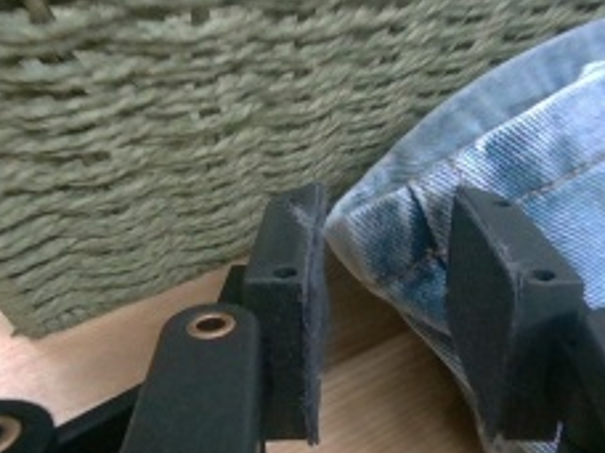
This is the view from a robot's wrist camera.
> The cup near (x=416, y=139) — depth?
No cup in this image.
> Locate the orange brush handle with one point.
Not in frame.
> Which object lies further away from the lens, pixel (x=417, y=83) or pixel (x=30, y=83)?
Pixel (x=417, y=83).
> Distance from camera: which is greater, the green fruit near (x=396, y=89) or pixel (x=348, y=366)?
Not in view.
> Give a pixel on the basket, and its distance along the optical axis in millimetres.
(x=102, y=99), 112 millimetres
